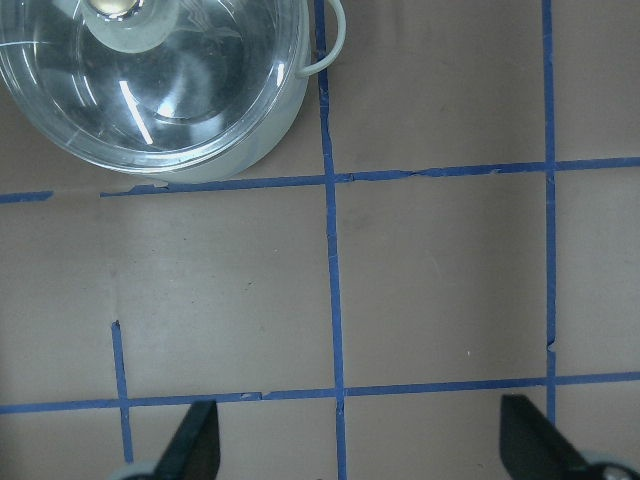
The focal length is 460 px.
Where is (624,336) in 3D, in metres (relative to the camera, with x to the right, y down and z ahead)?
(0.333, 0.111, 0.513)

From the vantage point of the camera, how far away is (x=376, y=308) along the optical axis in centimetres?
51.2

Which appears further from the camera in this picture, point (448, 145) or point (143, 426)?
point (143, 426)

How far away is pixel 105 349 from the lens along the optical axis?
518mm

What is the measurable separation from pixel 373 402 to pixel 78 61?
459 millimetres

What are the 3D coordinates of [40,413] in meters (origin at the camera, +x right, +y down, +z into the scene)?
(-0.327, 0.202, 0.526)

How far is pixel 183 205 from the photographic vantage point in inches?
19.79

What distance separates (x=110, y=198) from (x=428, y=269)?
14.01 inches

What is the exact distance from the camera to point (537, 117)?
49.1cm

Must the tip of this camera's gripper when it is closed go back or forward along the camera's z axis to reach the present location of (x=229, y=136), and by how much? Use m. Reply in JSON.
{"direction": "forward", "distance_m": 0.208}

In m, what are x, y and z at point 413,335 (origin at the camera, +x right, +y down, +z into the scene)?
(0.097, 0.110, 0.514)

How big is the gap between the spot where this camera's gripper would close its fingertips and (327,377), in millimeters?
373

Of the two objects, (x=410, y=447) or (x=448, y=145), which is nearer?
(x=448, y=145)

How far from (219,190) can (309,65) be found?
0.18m

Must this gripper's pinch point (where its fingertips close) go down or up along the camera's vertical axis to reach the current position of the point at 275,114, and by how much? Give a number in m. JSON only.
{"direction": "up", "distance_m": 0.166}

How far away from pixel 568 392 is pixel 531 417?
1.526 feet

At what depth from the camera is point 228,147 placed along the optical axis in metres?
0.37

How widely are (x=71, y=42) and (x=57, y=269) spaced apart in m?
0.24

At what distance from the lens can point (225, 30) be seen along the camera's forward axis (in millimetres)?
442

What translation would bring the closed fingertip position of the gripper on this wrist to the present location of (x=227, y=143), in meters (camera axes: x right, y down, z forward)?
(-0.089, -0.134, 0.208)

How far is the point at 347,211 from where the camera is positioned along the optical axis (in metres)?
0.50

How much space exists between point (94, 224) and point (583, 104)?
54.3 centimetres

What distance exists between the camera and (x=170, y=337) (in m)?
0.52

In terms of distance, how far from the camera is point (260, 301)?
0.51 m
